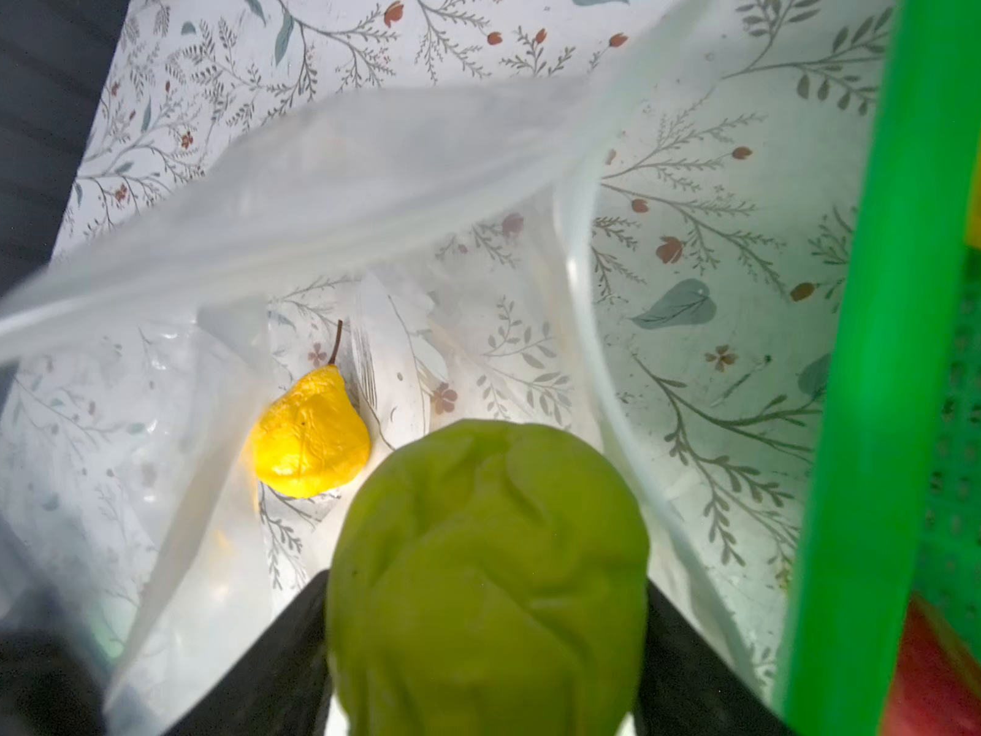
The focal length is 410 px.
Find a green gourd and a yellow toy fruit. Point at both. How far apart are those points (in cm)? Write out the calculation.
Green gourd: pixel (488, 574), depth ≈ 7.0 cm
Yellow toy fruit: pixel (309, 446), depth ≈ 20.1 cm
Gap in the image plane ≈ 8.6 cm
Depth gap = 20.1 − 7.0 = 13.1 cm
Distance = √(gap in the image plane² + depth gap²) = √(8.6² + 13.1²) = 15.7 cm
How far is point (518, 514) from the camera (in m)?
0.076
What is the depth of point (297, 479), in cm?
20.0
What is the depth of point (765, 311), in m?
0.168
